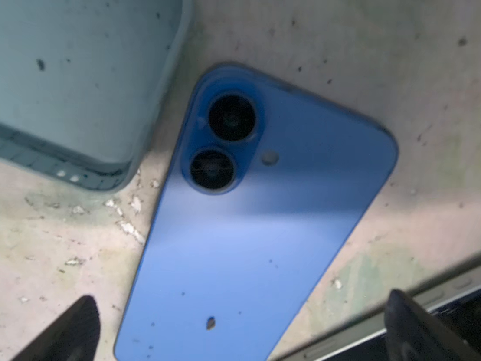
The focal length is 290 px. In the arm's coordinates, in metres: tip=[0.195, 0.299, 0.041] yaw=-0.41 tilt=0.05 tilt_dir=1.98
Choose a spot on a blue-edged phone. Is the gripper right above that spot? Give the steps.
Blue-edged phone: at (280, 165)
Going straight down, the gripper lands at: (236, 253)
Offset right in the picture ≈ 0.015 m
Offset up in the picture ≈ 0.037 m
Picture right, in the arm's axes = (cos(yaw), sin(yaw)) = (cos(-0.41), sin(-0.41)) = (0.917, -0.399)
Picture up, in the arm's axes = (-sin(yaw), cos(yaw)) = (0.399, 0.917)
Move = offset right × picture right + offset up × picture up = 0.015 × (0.917, -0.399) + 0.037 × (0.399, 0.917) = (0.029, 0.028) m
Target = tip + move = (0.195, 0.299) + (0.029, 0.028) = (0.224, 0.327) m
Distance to move = √(0.029² + 0.028²) = 0.040 m
Lined up (within 0.02 m)? 0.040 ≥ 0.02, so no
